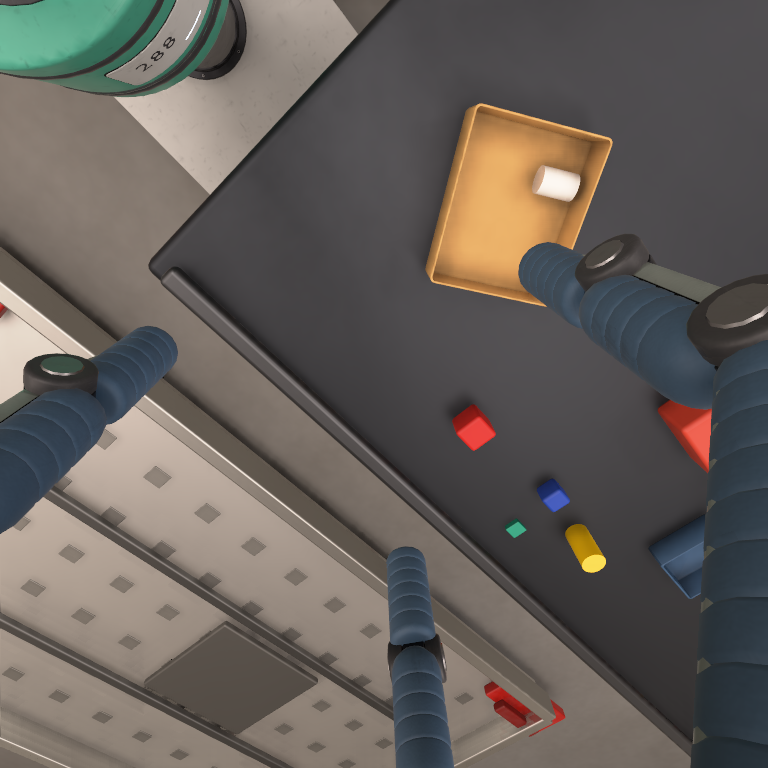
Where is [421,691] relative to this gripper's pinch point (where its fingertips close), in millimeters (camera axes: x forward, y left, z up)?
(-24, -17, -83)

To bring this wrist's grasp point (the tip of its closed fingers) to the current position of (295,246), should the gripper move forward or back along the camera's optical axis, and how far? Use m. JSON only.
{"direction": "forward", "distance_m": 0.525}

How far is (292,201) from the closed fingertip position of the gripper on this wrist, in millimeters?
576

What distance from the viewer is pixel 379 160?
0.649 metres

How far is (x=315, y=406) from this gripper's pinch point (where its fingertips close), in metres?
0.614

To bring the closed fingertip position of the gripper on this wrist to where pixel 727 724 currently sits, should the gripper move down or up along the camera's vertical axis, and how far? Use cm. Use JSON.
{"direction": "down", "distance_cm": 2.0}

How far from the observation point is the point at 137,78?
584mm

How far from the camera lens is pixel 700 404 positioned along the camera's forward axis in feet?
0.249

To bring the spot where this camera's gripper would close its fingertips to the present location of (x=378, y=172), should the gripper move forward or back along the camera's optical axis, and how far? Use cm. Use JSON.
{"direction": "forward", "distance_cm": 48.8}

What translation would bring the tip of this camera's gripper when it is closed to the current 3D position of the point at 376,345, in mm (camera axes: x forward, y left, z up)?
(596, 6, 69)

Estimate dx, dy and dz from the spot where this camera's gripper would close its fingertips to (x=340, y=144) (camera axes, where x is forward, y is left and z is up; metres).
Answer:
(0.471, 0.052, 0.325)

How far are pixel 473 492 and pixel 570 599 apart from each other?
376 mm

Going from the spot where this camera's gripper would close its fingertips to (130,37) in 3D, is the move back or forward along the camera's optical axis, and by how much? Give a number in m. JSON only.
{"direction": "forward", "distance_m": 0.319}

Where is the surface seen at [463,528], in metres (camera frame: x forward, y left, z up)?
(0.935, -0.154, -0.280)

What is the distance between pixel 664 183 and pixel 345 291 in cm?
47.6

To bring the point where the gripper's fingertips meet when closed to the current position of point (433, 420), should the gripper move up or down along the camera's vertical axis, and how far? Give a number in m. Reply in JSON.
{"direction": "down", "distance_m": 0.055}

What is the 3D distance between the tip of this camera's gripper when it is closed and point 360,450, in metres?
0.654

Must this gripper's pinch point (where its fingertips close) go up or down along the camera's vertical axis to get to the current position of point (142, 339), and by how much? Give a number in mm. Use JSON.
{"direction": "up", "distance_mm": 21}

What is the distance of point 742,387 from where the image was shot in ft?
0.199

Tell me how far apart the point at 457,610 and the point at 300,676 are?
0.767m
